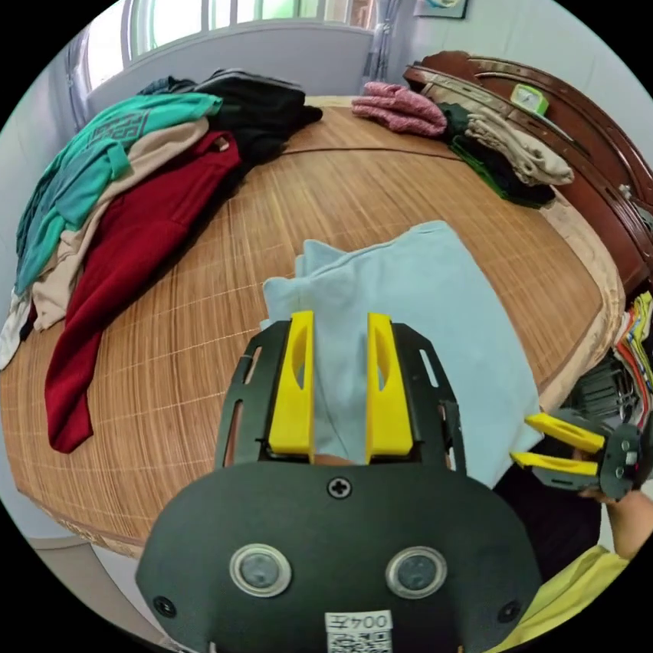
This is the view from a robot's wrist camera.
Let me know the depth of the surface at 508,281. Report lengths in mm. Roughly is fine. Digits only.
330
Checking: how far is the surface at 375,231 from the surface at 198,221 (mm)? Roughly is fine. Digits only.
328
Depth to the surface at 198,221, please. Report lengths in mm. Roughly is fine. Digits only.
334
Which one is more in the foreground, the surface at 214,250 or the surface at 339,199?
surface at 214,250
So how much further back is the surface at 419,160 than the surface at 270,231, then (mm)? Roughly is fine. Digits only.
164
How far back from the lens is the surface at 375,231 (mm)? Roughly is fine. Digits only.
359
